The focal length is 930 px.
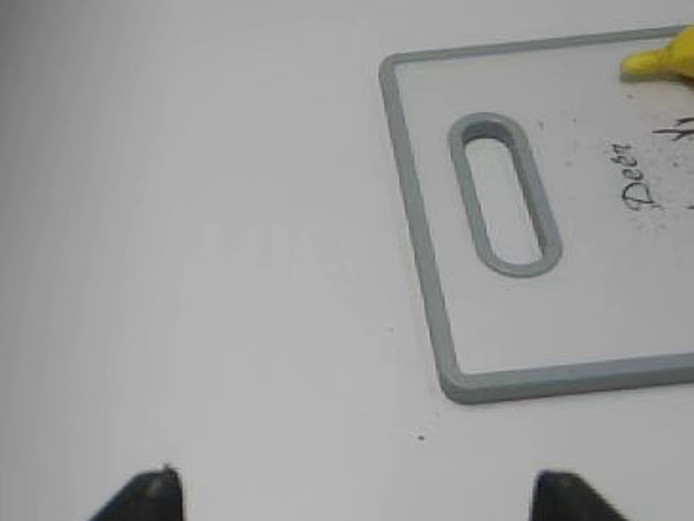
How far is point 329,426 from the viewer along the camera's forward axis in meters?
0.382

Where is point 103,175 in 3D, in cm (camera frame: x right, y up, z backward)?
(-12.5, 4.3, -48.2)

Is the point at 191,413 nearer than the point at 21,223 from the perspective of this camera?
Yes

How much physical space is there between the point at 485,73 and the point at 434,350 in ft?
0.618

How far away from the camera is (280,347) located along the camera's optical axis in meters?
0.408

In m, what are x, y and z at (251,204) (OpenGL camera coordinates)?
(-0.047, 0.028, -0.465)

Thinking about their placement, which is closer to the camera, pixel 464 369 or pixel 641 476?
pixel 641 476

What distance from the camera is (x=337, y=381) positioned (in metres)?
0.396

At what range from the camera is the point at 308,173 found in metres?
0.478

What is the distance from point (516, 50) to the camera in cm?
53.0

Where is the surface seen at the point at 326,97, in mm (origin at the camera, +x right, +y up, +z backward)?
(-12, 89, -516)

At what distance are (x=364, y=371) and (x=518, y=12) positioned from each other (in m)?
0.269

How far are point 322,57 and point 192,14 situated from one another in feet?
0.298

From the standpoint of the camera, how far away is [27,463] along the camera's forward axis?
375 mm

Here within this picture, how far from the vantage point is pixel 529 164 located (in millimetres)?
468

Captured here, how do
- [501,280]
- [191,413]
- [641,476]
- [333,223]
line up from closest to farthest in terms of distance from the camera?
[641,476] → [191,413] → [501,280] → [333,223]

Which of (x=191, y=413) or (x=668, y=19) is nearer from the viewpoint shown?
(x=191, y=413)

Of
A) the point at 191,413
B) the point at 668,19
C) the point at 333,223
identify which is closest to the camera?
the point at 191,413

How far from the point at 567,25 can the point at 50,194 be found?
0.305 m

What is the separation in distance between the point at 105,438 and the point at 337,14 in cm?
30.3

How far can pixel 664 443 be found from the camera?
372 mm

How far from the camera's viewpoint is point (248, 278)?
1.425 feet
